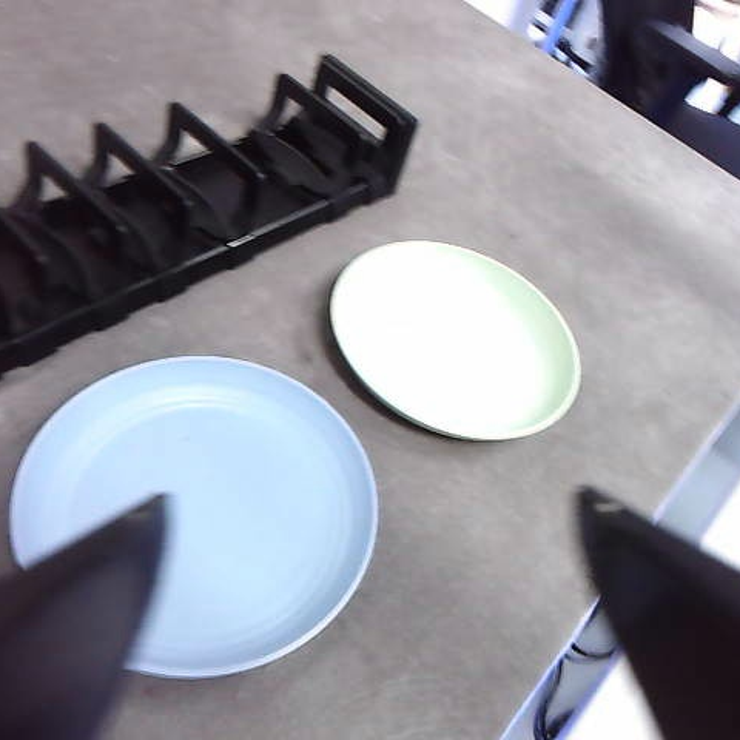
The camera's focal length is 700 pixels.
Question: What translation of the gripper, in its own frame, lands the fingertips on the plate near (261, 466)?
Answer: left 7.1 centimeters, down 14.0 centimeters and forward 27.8 centimeters

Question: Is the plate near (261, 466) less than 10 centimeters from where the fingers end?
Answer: no

